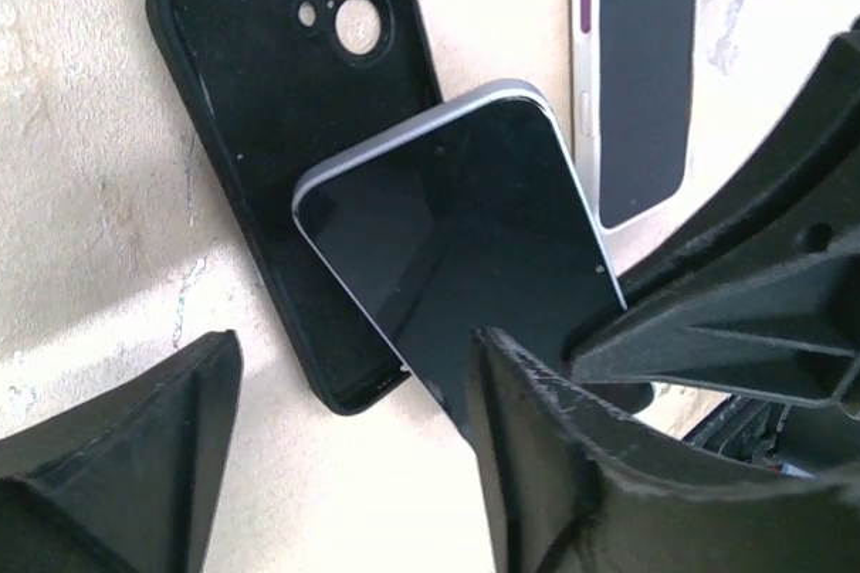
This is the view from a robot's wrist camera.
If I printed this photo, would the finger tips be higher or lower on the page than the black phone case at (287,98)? In the photo, the finger tips appear lower than the black phone case at (287,98).
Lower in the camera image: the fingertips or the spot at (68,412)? In the camera image, the spot at (68,412) appears lower than the fingertips.
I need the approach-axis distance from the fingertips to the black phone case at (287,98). About 6.1 cm.
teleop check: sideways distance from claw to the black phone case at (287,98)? My estimate is 2.0 cm to the left.
